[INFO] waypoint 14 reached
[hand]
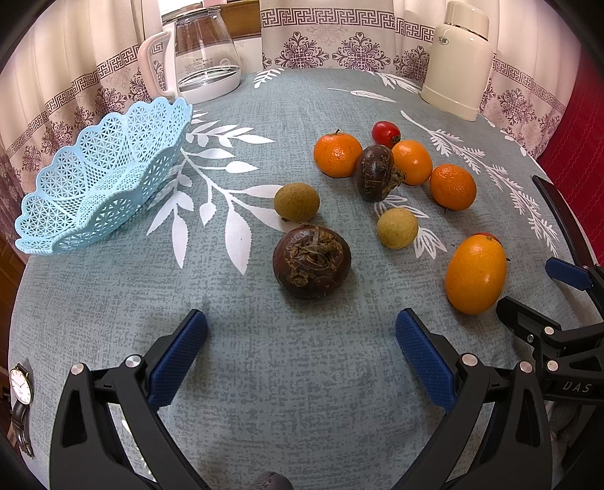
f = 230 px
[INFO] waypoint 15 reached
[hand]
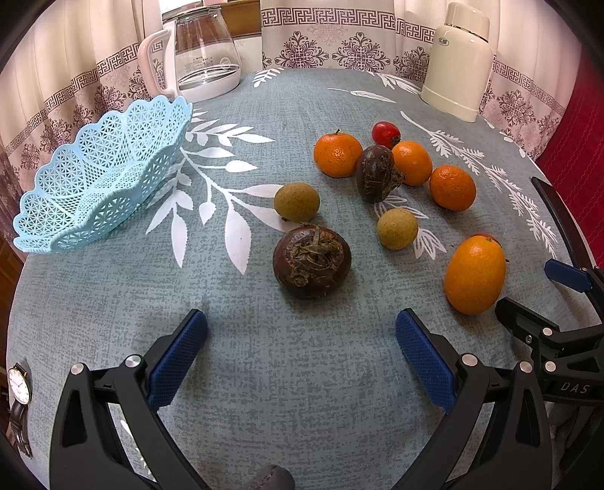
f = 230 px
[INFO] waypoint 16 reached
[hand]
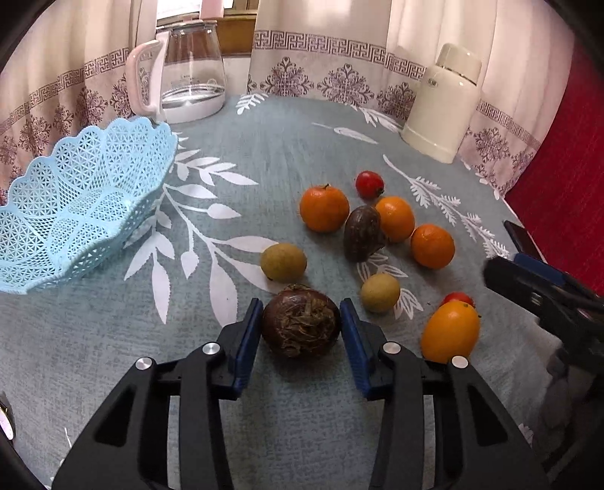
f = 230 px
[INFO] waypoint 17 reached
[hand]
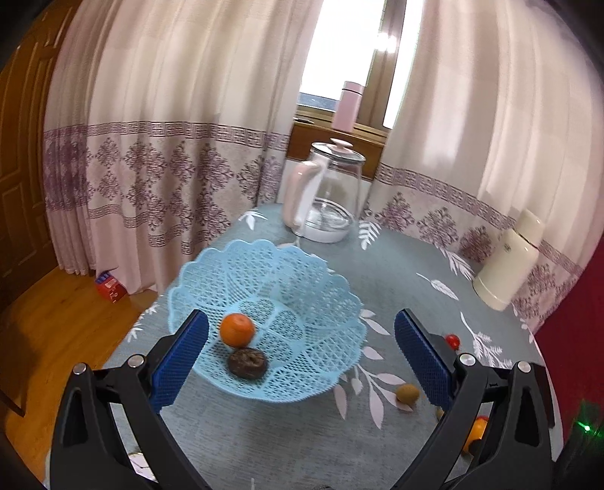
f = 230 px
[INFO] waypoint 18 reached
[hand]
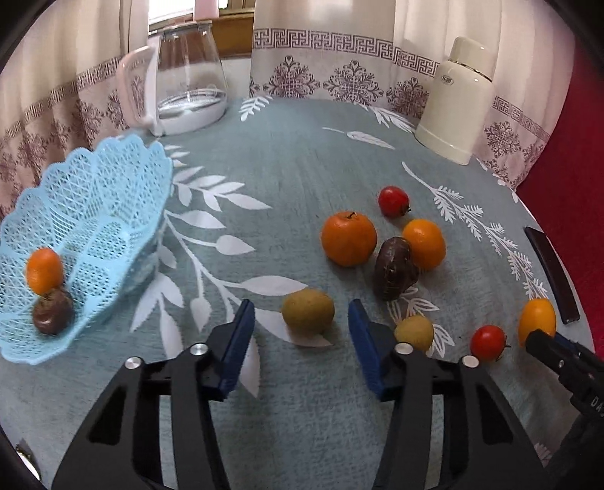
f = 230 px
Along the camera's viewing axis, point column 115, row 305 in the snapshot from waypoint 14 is 112 millimeters out.
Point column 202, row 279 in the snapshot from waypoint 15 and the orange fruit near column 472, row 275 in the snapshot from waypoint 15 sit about 149 millimeters from each other.
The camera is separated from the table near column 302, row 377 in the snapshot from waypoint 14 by 94 millimeters.
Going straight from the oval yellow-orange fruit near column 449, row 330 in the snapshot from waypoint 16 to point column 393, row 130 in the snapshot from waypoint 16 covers 460 millimeters.
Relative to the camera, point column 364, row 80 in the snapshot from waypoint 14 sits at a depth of 369 millimeters.
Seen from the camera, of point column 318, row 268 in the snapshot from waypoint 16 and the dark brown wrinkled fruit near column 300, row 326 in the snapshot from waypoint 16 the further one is point column 318, row 268 in the snapshot from waypoint 16.
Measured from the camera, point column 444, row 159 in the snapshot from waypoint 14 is 202 millimeters away.
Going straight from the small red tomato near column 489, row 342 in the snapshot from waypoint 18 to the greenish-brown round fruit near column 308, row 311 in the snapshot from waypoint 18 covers 128 millimeters.
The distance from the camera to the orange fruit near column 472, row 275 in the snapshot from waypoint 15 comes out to 94 millimeters.
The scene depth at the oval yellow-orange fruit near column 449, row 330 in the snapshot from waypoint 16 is 107 millimeters.
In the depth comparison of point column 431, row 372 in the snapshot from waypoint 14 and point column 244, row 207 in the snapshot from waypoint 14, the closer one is point column 431, row 372 in the snapshot from waypoint 14.
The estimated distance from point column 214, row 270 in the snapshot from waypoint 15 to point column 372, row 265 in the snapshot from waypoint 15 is 93 millimeters.
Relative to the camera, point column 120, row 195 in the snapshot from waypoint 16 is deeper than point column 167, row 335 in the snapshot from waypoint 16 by 65 millimeters.
